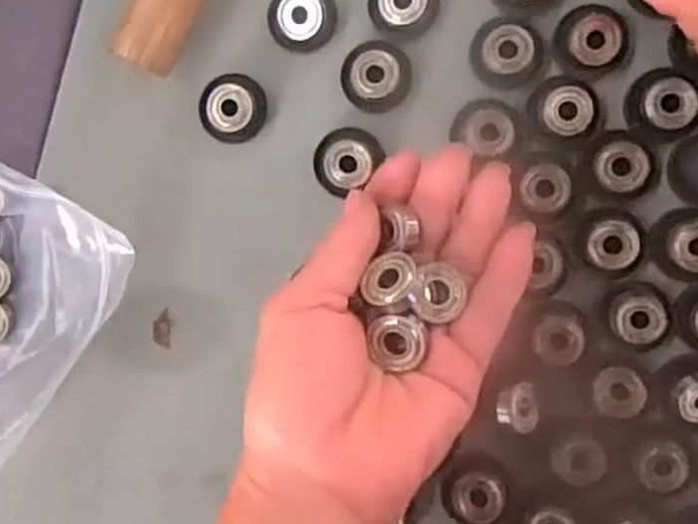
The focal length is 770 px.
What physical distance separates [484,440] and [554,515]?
4.2 centimetres

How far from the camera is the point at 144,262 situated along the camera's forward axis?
1.191 ft

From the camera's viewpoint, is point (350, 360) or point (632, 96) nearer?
point (350, 360)

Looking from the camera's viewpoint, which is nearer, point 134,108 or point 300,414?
point 300,414

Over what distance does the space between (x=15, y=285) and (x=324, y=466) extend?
200 mm

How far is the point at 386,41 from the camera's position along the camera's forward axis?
0.350m

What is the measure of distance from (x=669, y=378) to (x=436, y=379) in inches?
5.25

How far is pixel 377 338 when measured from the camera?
279 millimetres

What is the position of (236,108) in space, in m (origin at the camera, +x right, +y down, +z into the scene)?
(-0.052, -0.071, 0.345)

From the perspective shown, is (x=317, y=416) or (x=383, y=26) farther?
(x=383, y=26)

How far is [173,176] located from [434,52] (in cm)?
13.7

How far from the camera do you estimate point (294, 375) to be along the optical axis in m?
0.255

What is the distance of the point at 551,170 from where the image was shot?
0.342m

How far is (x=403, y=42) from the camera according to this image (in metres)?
0.351

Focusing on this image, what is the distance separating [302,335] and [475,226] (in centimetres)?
7.5

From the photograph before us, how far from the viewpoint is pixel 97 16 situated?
34.9 centimetres

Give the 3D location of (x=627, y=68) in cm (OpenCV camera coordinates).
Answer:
(12.3, -8.7, 34.6)

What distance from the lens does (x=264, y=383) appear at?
0.845ft

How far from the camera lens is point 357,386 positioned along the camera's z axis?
0.264 meters

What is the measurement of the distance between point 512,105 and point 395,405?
157 mm

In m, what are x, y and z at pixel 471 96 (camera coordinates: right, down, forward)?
(0.056, -0.076, 0.354)
